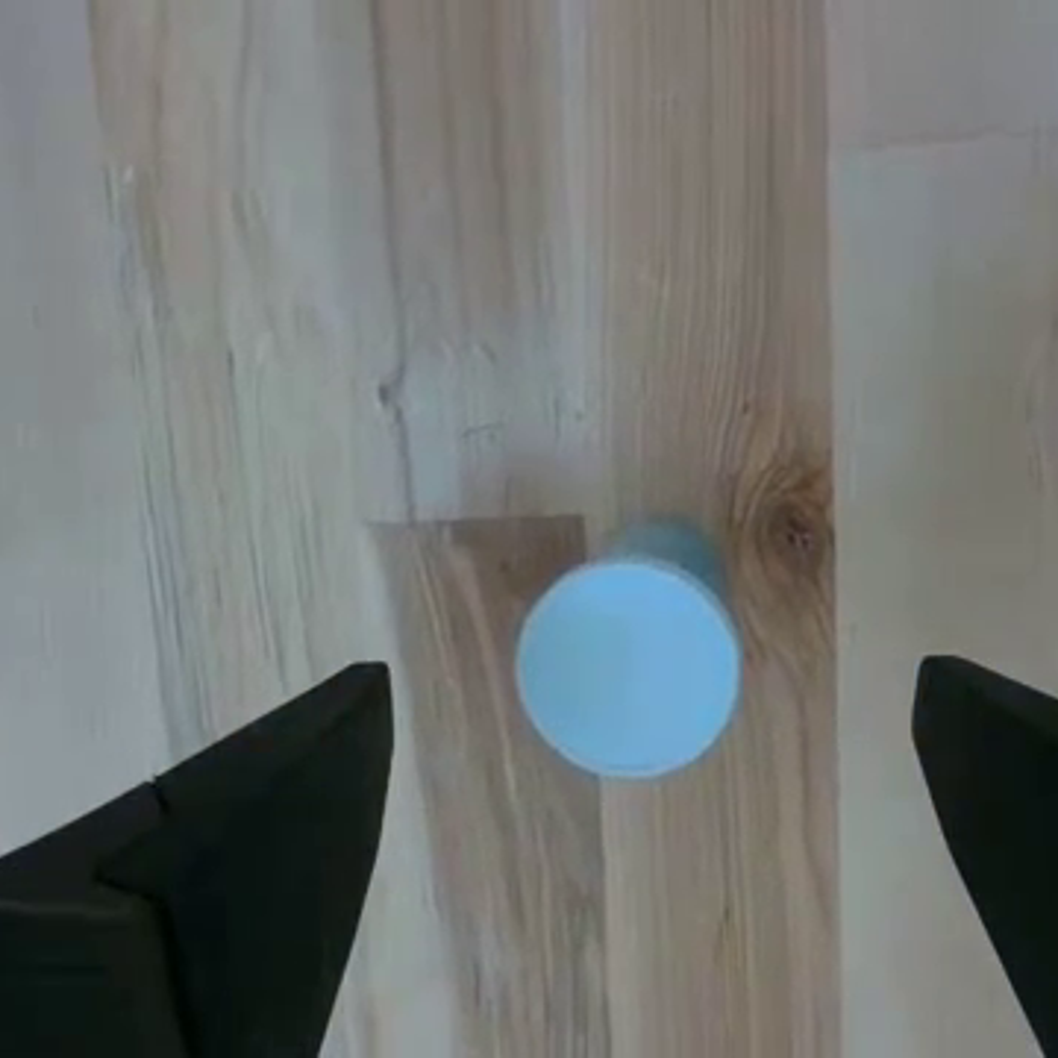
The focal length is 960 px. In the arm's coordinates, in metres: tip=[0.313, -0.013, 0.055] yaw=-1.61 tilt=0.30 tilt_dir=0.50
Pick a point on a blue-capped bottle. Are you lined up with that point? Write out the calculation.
Blue-capped bottle: at (630, 668)
Where the gripper would land: (653, 702)
Offset right in the picture ≈ -0.003 m
Offset up in the picture ≈ 0.004 m
Picture right, in the arm's axes = (cos(yaw), sin(yaw)) = (cos(-1.61), sin(-1.61)) = (-0.039, -0.999)
Picture up, in the arm's axes = (-sin(yaw), cos(yaw)) = (0.999, -0.039)
Move = offset right * picture right + offset up * picture up = -0.003 * (-0.039, -0.999) + 0.004 * (0.999, -0.039) = (0.004, 0.003) m
Target = tip + move = (0.313, -0.013) + (0.004, 0.003) = (0.317, -0.010) m
Distance to move = sqrt(0.004^2 + 0.003^2) = 0.005 m
Lined up (within 0.02 m)? 0.005 < 0.02, so yes
